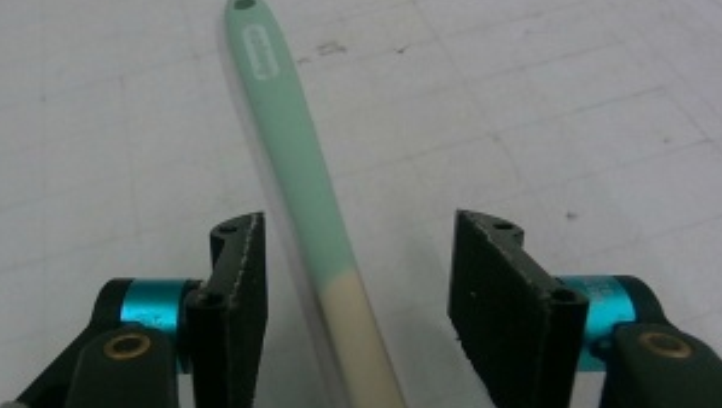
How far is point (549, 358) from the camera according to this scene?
0.070m

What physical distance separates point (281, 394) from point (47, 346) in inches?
2.11

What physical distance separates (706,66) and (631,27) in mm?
22

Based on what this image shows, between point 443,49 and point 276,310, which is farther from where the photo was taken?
point 443,49

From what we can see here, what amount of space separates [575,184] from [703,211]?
2.7 centimetres

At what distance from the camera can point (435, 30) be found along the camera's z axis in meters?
0.164

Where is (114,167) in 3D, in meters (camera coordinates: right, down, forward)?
(-0.066, -0.010, 0.135)

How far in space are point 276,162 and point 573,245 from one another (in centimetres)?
7.2

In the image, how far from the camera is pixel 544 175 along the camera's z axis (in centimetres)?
13.3

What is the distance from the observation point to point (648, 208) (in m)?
0.127

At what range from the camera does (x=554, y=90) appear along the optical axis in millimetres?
149

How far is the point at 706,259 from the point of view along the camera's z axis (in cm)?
12.0

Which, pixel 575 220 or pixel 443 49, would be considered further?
pixel 443 49

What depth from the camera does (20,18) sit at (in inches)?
6.81

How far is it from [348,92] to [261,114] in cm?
2.6

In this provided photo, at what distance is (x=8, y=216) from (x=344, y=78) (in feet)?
0.320

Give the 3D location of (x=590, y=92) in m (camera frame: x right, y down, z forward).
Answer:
(0.060, -0.029, 0.148)

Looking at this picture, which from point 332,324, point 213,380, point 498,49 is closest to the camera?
point 213,380

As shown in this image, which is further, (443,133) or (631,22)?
(631,22)

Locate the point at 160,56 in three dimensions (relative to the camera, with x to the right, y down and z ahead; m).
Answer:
(-0.062, -0.046, 0.160)

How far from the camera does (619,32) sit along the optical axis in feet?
0.529

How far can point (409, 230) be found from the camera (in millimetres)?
123

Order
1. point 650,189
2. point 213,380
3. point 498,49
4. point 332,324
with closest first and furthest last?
point 213,380, point 332,324, point 650,189, point 498,49
